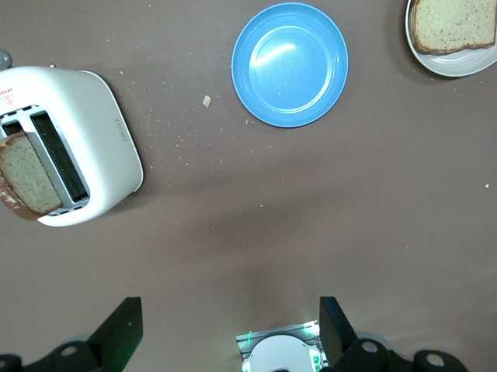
Which direction on screen, down or up, brings the slice to the toaster? Up.
What direction should the gripper shift laterally to get closer to the slice? Left.
As seen in the picture, which way should the gripper move horizontally to make room between itself and the toaster? Right.
